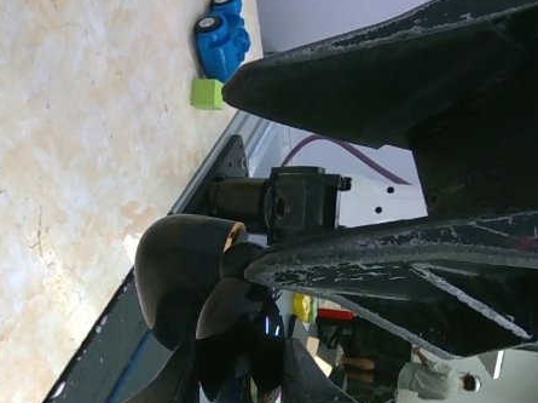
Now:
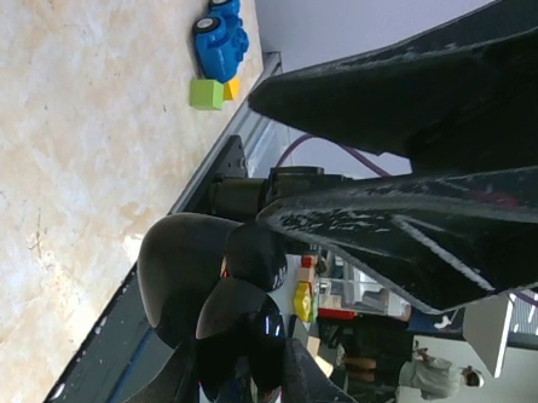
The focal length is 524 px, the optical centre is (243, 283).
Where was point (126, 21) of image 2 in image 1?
[128, 20]
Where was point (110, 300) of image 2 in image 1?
[111, 299]
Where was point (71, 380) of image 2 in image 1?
[72, 379]
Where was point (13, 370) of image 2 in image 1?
[14, 369]
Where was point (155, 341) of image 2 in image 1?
[154, 341]
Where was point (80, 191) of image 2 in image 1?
[81, 190]
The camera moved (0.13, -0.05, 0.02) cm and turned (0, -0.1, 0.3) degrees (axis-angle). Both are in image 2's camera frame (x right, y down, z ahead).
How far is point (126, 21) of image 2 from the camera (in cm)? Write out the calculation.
In image 1: (128, 20)
Lens distortion: small
With the camera's turn undone = (128, 20) rotated by (0, 0.1, -0.3) degrees = (128, 21)
Parallax in x = 128 - 126 = 2 px, too small to triangulate
Depth by eye ~ 40.5 cm
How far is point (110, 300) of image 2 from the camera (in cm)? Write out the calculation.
In image 1: (111, 299)
Lens distortion: small
With the camera's turn undone = (111, 299) rotated by (0, 0.1, -0.3) degrees = (112, 300)
Parallax in x = 112 - 110 = 2 px, too small to triangulate
Depth by eye ~ 43.1 cm
